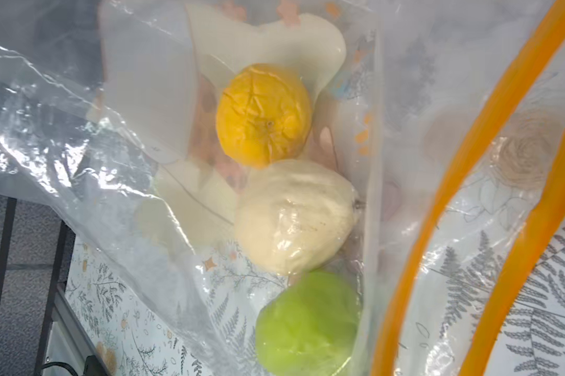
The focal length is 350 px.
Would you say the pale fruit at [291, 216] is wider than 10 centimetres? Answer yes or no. no
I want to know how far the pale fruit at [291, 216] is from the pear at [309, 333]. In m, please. roughly 0.063 metres
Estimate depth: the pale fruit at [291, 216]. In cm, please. roughly 20.9 centimetres
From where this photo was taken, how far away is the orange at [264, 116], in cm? roughly 22.4 centimetres
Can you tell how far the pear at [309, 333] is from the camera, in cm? roughly 19.9 centimetres
